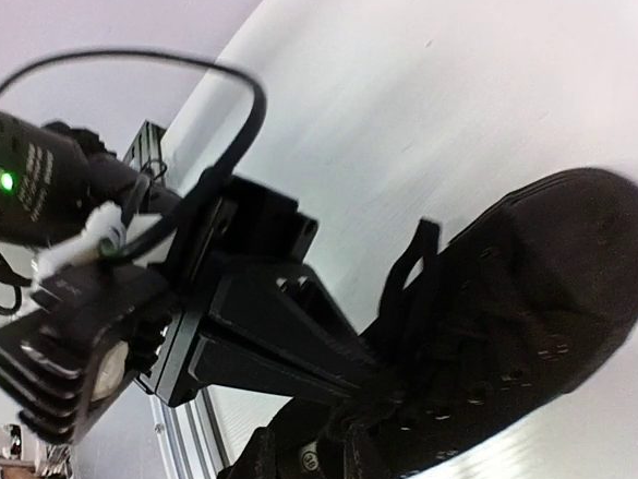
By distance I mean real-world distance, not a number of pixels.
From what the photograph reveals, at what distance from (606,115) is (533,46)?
0.068m

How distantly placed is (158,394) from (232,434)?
174 mm

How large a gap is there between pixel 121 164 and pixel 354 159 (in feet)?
0.515

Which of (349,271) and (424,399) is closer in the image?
(424,399)

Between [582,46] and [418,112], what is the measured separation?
0.119m

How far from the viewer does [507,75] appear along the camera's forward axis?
0.645 ft

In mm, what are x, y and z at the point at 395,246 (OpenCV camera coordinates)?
(46, 4, 224)

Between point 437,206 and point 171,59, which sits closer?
point 437,206

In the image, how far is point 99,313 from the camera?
2.78 inches

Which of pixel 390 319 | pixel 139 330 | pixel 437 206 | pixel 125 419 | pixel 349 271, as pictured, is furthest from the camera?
pixel 125 419

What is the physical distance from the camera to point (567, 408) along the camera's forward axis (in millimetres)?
134

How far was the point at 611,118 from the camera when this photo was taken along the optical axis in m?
0.149

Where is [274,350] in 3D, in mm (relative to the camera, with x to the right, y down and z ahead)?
(-16, 39, 128)

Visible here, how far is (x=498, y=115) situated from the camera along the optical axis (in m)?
0.196

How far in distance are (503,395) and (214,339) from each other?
4.30 inches

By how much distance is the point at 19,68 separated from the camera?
40.5 cm

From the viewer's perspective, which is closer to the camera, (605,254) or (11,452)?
(605,254)

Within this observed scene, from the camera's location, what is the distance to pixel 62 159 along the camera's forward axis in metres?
0.133

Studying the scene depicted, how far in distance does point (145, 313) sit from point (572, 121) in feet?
0.699

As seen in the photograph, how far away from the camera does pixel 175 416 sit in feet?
1.058

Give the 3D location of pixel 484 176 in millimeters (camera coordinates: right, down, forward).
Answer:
(93, -36, 195)

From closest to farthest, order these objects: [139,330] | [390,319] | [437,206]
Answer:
1. [139,330]
2. [390,319]
3. [437,206]

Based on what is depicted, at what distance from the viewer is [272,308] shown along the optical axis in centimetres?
12.8
